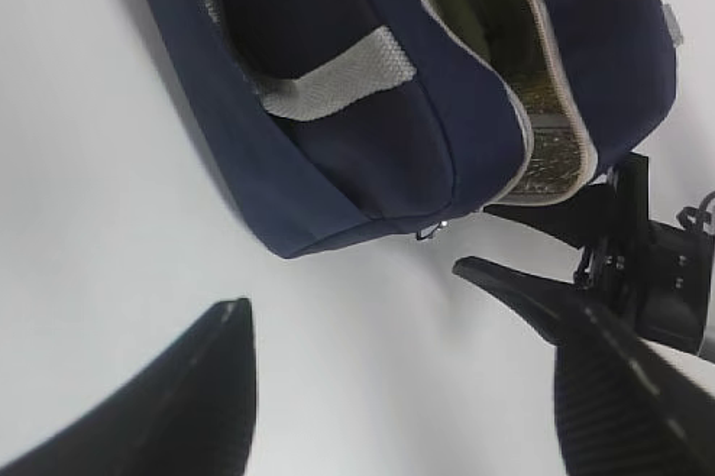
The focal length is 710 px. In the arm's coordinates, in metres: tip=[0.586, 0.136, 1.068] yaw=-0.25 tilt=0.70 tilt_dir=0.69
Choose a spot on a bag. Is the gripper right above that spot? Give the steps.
Bag: pixel (416, 31)
Spot straight below the gripper: (141, 314)
Error right in the image ≈ 0.058 m
Error up in the image ≈ 0.104 m
Image right, in the arm's axes = (cos(yaw), sin(yaw)) = (cos(-0.25), sin(-0.25)) = (0.969, -0.247)
Image up, in the arm's axes = (-sin(yaw), cos(yaw)) = (0.247, 0.969)
Move = error right × image right + error up × image up = 0.058 × (0.969, -0.247) + 0.104 × (0.247, 0.969) = (0.082, 0.086) m
Target = tip + move = (0.586, 0.136) + (0.082, 0.086) = (0.668, 0.222) m
Distance to move = √(0.082² + 0.086²) = 0.119 m
Lined up (within 0.02 m)? 0.119 ≥ 0.02, so no
